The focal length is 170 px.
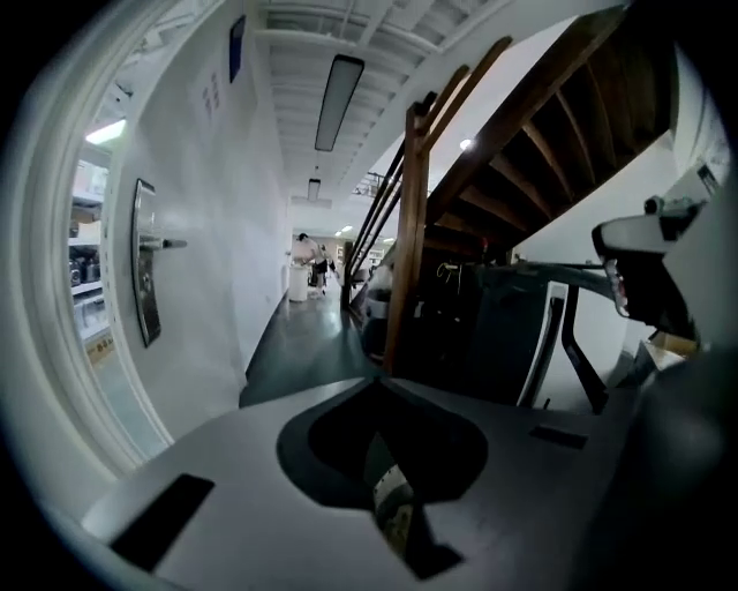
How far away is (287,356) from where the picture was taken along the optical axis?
1587mm

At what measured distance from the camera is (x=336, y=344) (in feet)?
6.37

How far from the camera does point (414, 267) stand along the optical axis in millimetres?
1228

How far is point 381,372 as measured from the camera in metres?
1.52

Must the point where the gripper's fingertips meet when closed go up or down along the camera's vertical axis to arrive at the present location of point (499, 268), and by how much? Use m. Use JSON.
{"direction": "up", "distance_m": 0.172}

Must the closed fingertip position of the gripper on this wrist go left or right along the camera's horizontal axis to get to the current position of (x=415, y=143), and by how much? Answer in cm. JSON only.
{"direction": "right", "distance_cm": 31.7}

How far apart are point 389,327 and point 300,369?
88.0 centimetres

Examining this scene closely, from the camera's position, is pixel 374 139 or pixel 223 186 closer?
pixel 223 186

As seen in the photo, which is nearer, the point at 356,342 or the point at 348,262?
the point at 356,342

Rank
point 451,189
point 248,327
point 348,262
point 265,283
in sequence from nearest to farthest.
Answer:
point 451,189 < point 248,327 < point 265,283 < point 348,262

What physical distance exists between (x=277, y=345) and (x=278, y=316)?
3.036 feet

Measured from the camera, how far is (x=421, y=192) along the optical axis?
1.11m

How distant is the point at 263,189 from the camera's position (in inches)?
55.97

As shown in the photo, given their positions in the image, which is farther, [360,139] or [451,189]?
[360,139]

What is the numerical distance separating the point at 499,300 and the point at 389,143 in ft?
6.63

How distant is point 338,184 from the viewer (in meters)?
3.13

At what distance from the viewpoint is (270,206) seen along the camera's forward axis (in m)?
1.83

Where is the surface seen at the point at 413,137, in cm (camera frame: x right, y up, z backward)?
(31.2, 117.3, -100.6)

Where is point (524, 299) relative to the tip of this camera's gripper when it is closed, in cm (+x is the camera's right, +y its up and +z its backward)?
(57.5, 3.9, -42.8)

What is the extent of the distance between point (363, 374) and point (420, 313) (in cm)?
79.8

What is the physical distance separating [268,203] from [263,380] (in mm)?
1835

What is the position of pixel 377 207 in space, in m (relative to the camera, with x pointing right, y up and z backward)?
(0.069, 0.969, -1.772)

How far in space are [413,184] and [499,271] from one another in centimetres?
86.2

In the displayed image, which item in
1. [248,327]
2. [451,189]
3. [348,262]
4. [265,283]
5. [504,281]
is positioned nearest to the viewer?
[504,281]

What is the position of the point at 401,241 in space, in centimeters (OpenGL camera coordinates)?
(22.2, 39.3, -122.0)

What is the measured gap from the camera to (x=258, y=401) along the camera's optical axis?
989mm

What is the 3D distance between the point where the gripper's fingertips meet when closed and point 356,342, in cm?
201.1
